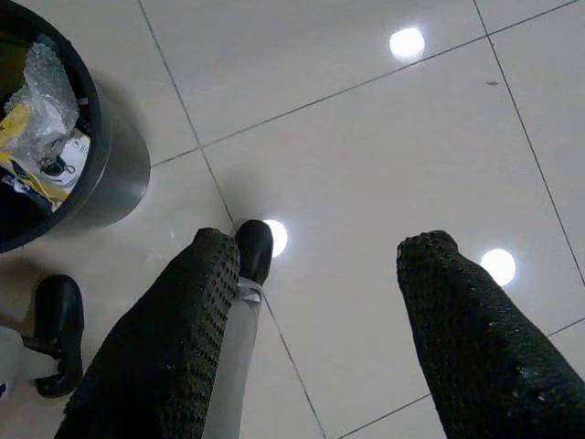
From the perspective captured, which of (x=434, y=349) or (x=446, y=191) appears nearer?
(x=434, y=349)

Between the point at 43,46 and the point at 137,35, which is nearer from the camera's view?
the point at 43,46

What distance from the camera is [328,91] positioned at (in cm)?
64.9

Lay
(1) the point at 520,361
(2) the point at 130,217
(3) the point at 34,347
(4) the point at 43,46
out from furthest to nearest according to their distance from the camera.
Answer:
(2) the point at 130,217 → (3) the point at 34,347 → (4) the point at 43,46 → (1) the point at 520,361

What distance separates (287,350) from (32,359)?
374 millimetres

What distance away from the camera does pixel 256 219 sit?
0.630 m

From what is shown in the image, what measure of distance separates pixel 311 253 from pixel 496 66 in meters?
0.481

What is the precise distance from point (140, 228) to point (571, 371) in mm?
636

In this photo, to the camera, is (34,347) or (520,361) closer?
(520,361)

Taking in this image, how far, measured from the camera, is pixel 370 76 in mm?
655

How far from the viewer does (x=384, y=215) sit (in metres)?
0.647

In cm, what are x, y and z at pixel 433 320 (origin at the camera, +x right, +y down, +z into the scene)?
(3.0, 2.2, 7.9)

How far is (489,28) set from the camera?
26.61 inches

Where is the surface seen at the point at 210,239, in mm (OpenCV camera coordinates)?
(-20, 6, 91)

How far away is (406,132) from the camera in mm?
648

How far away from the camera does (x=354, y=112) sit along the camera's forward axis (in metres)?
0.649

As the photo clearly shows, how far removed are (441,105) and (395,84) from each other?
92 millimetres

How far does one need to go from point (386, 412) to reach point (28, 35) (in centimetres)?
75.5

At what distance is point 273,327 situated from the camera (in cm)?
63.8

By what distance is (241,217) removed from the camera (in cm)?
63.1

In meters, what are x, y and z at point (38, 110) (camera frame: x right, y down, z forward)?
(-0.311, -0.129, 0.452)

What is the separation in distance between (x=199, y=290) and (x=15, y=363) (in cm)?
52.9

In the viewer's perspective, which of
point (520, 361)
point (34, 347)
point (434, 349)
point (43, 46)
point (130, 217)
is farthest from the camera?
point (130, 217)
